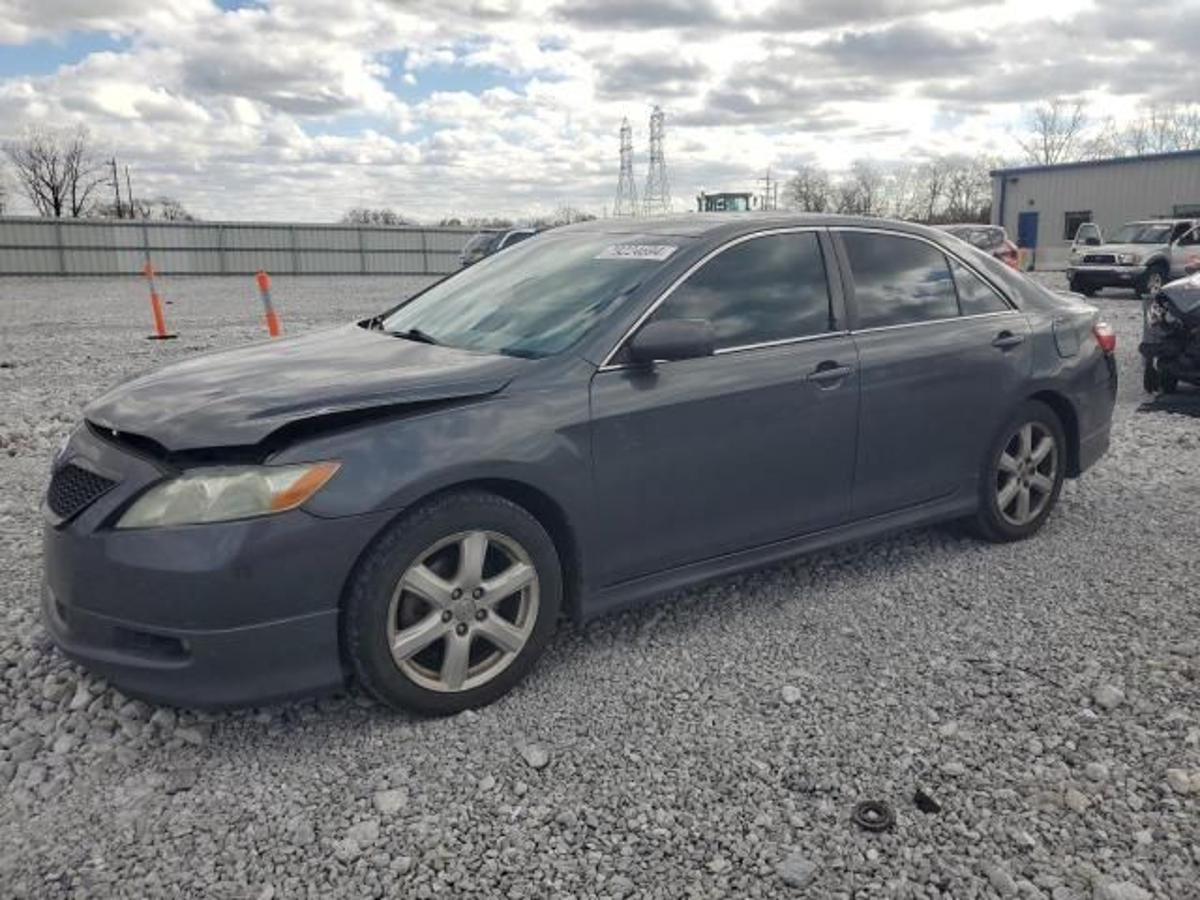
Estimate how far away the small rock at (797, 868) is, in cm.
237.3
